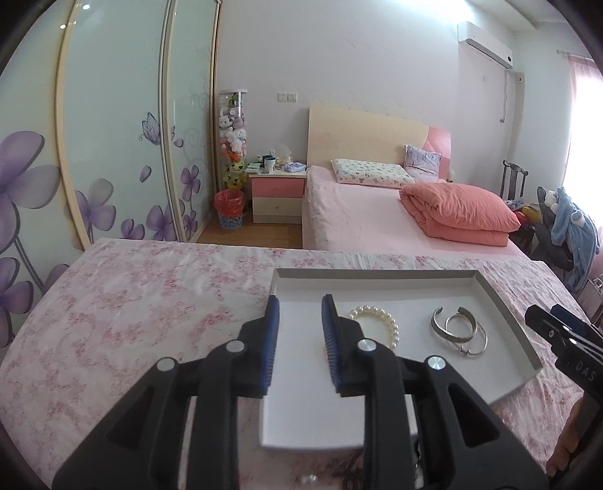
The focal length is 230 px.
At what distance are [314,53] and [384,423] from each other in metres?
2.30

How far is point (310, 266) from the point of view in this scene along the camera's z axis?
1.137 feet

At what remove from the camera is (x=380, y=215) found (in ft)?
4.14

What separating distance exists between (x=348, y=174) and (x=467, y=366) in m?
1.60

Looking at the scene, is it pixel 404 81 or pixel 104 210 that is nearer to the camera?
pixel 104 210

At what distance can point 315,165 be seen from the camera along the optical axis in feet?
6.59

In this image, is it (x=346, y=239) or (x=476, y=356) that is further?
(x=346, y=239)

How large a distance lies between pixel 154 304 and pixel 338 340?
0.27 metres

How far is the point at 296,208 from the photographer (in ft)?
6.33

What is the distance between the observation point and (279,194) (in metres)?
1.87

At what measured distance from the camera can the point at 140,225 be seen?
1.02 metres

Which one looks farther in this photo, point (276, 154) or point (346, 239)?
point (276, 154)

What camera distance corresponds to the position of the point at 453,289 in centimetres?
29.8

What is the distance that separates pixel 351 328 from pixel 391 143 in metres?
2.22

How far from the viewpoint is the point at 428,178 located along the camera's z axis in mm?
1782

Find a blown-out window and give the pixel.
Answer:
[588,124]

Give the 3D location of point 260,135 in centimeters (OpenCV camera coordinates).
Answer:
(-36.7, -101.2, 193.1)

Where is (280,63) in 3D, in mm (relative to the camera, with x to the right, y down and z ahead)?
(-174, -1615, 1575)
